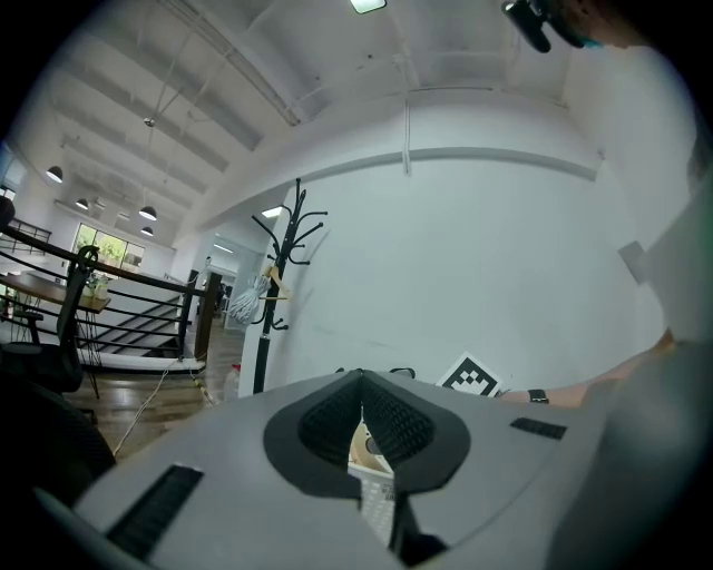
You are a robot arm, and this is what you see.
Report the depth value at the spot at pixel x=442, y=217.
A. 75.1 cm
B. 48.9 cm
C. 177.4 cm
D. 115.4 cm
A

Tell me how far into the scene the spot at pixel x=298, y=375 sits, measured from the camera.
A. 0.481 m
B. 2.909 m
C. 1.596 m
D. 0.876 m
D

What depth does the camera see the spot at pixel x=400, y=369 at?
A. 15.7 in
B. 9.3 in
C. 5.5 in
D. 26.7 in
D

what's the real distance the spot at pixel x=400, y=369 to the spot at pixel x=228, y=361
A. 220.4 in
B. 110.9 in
B

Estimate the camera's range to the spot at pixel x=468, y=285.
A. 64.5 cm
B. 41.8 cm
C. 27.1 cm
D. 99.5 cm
A

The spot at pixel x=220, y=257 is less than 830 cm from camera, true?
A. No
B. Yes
B

